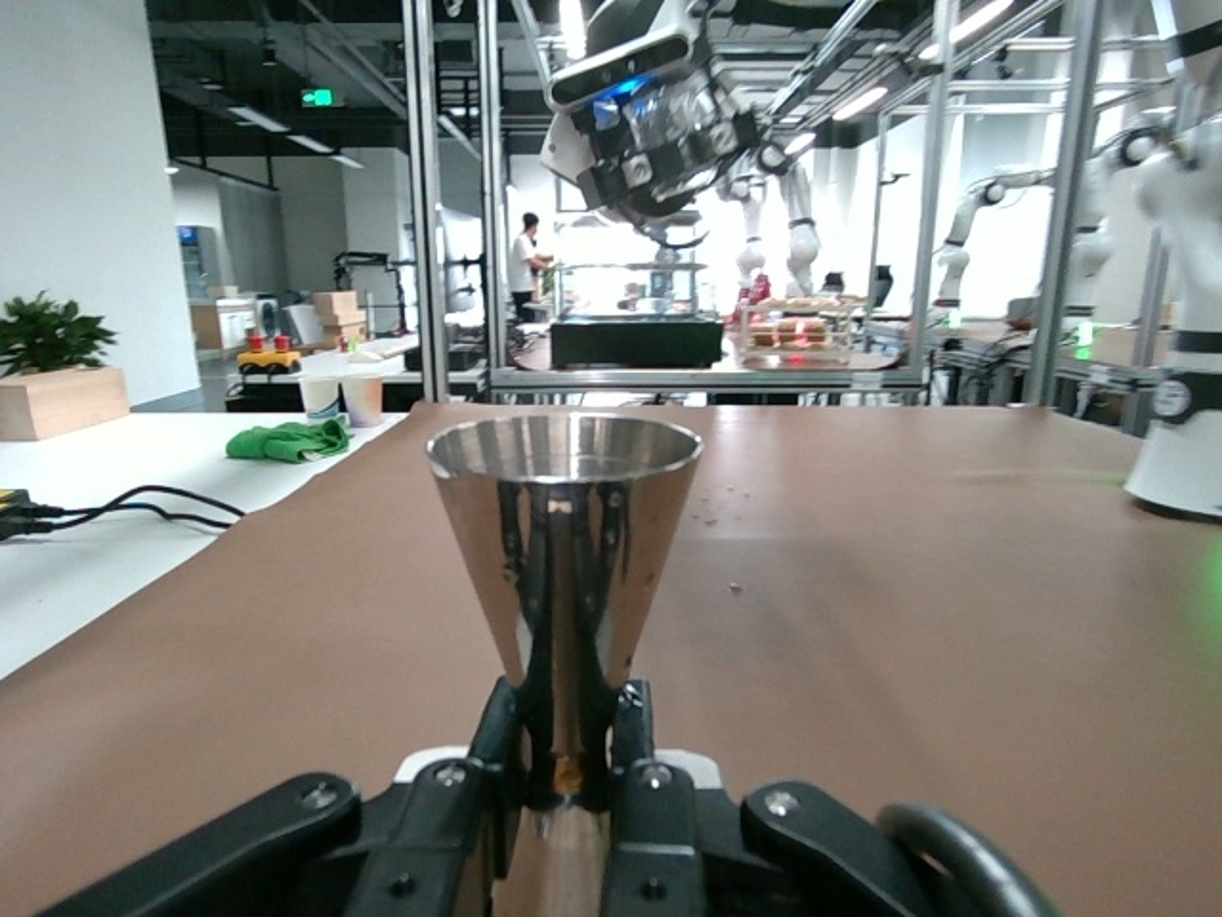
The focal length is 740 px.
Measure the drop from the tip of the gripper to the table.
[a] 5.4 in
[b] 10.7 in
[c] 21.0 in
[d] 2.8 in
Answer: [a] 5.4 in
